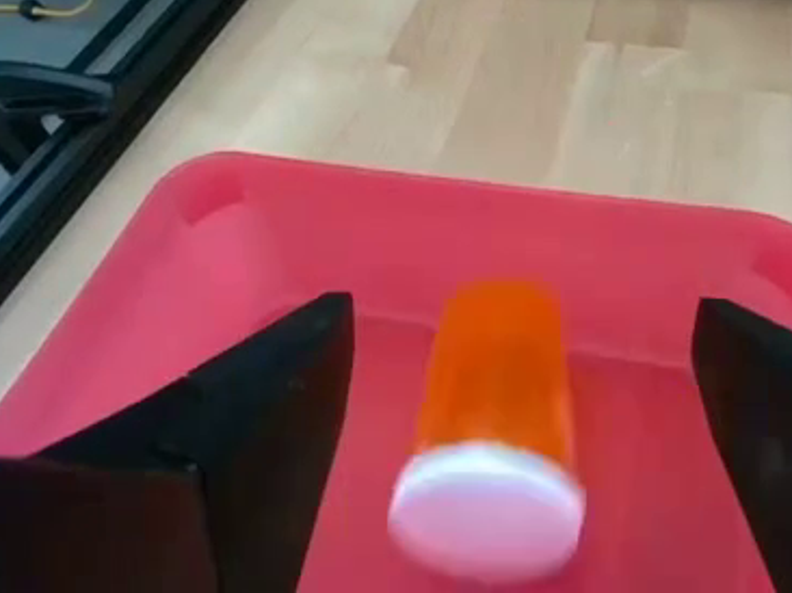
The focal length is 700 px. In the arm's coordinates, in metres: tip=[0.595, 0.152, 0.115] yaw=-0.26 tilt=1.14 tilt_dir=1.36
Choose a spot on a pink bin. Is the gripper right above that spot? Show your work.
Pink bin: pixel (262, 232)
Going straight down, the gripper lands at: (543, 572)
Gap right in the image ~ -0.082 m
Gap up in the image ~ 0.089 m
Image right, in the arm's axes = (cos(yaw), sin(yaw)) = (cos(-0.26), sin(-0.26)) = (0.966, -0.257)
Image up, in the arm's axes = (-sin(yaw), cos(yaw)) = (0.257, 0.966)
Move = gap right * image right + gap up * image up = -0.082 * (0.966, -0.257) + 0.089 * (0.257, 0.966) = (-0.056, 0.107) m
Target = tip + move = (0.595, 0.152) + (-0.056, 0.107) = (0.539, 0.259) m
Length of the move = sqrt((-0.056)**2 + 0.107**2) = 0.121 m
Lined up (within 0.02 m)? 0.121 >= 0.02, so no
